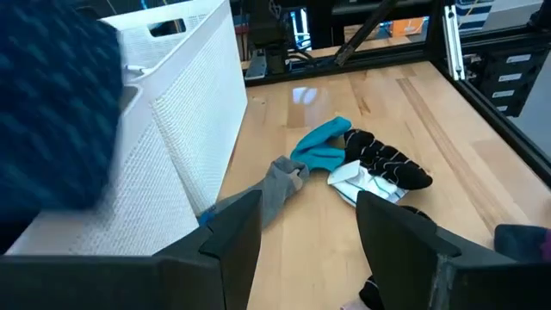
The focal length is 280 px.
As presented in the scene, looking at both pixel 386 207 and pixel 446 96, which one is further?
pixel 446 96

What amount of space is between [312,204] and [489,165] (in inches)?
10.97

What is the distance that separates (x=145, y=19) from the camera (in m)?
0.552

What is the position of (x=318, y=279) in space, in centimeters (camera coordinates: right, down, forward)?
(4.5, 13.7, 31.5)

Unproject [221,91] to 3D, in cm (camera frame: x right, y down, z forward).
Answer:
(-9.9, -11.7, 48.6)

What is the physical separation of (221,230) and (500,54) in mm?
937

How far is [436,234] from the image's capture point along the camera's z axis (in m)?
0.068

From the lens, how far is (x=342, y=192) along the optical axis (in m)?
0.406

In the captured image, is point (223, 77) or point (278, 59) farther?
point (278, 59)

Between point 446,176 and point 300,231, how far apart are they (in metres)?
0.239

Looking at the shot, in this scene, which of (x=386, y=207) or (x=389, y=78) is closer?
(x=386, y=207)

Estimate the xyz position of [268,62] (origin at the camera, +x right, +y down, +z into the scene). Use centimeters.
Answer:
(-2.6, -24.9, 71.9)

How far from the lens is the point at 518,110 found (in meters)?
0.827

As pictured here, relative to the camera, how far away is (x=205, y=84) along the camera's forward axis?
0.408 m

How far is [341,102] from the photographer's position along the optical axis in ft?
2.078

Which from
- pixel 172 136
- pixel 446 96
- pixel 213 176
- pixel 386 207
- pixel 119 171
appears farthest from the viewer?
pixel 446 96

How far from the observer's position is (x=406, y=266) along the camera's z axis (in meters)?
0.070

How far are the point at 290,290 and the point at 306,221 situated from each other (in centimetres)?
9.9

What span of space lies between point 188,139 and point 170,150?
1.45 inches

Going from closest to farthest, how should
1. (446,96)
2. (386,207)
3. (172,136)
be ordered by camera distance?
1. (386,207)
2. (172,136)
3. (446,96)

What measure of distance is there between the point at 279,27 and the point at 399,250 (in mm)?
619

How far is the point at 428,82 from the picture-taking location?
0.654m

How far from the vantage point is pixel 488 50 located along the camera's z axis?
74.0cm
